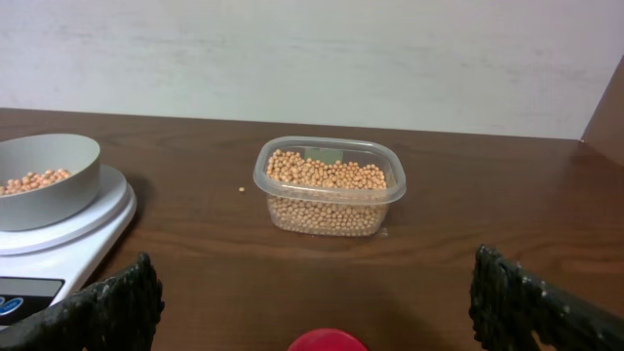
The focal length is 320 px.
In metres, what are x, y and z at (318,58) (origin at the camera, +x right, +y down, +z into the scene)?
(0.016, -0.203, 0.553)

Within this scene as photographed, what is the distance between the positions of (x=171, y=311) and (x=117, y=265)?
8.3 centimetres

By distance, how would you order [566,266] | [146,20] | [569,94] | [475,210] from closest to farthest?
[566,266], [475,210], [146,20], [569,94]

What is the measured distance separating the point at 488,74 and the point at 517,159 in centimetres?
16.2

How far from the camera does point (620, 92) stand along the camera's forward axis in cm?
56.2

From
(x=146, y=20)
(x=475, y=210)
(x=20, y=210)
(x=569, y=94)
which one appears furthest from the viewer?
(x=569, y=94)

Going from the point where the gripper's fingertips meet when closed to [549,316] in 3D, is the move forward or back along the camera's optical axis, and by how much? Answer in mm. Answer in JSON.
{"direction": "back", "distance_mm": 33}

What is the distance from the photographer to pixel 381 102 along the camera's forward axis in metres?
0.59

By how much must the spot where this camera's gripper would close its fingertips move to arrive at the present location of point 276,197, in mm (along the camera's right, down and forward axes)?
(-32, -11, 223)

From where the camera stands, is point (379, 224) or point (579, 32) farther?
point (579, 32)

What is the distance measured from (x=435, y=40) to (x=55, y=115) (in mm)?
719

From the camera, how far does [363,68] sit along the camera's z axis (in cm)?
56.2

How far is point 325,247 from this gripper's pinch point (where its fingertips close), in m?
0.25

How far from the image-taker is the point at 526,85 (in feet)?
1.90

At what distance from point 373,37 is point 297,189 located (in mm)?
362

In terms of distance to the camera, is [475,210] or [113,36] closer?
[475,210]

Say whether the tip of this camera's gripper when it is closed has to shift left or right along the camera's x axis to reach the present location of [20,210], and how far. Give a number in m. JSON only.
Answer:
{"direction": "left", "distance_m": 0.235}

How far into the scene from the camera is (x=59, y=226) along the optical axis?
0.28m

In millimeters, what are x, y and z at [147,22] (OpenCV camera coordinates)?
(-268, -251, 521)

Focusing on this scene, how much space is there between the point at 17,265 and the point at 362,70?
0.53 metres

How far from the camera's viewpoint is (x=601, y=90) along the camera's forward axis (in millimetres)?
586

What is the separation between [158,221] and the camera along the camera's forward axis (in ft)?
1.17

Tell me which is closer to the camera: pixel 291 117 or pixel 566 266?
pixel 566 266

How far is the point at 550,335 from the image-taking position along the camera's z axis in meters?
0.06

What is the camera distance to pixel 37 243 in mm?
273

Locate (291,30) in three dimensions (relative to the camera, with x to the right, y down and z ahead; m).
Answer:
(-0.030, -0.241, 0.530)

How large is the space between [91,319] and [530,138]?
0.74 metres
